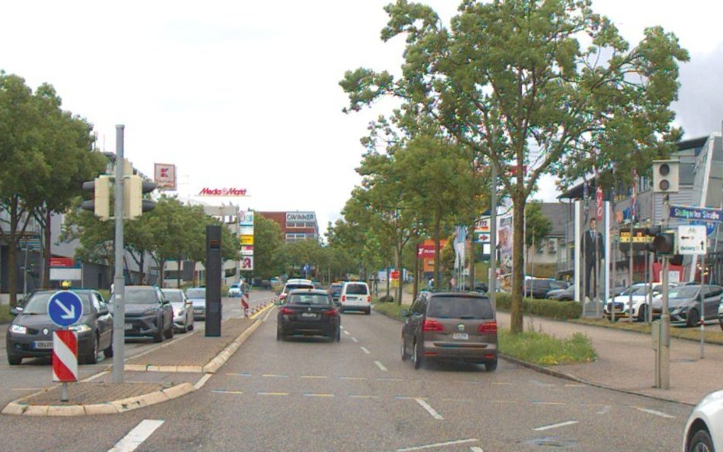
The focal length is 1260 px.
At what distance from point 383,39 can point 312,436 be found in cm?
2362

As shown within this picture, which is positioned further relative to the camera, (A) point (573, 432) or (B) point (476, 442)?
(A) point (573, 432)

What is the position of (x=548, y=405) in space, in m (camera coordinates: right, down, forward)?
(2.72, 2.49, 18.22)

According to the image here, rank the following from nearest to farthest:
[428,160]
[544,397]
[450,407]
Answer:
[450,407], [544,397], [428,160]

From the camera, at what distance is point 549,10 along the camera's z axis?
31514 millimetres

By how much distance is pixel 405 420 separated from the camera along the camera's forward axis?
15.2 m

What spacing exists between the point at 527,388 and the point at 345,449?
992 cm

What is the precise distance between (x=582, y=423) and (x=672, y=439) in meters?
1.76

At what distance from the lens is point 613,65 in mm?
34047

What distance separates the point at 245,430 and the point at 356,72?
23.5 m

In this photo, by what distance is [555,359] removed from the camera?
2675cm

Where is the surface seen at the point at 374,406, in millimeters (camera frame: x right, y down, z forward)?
(176, 2387, 17381)

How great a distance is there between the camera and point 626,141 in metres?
31.0

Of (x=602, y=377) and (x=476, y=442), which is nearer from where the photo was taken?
(x=476, y=442)

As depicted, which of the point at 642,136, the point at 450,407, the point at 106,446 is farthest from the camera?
the point at 642,136

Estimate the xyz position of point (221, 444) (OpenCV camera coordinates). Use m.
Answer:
(-1.40, 2.08, 12.48)

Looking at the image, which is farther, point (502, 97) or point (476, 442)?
point (502, 97)

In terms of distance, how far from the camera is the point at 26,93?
53484 mm

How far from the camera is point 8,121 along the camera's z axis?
52981 millimetres

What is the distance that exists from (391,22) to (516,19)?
425 centimetres

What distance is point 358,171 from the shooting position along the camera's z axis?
6610 centimetres

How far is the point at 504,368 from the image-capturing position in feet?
88.7

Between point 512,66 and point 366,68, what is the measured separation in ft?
19.4
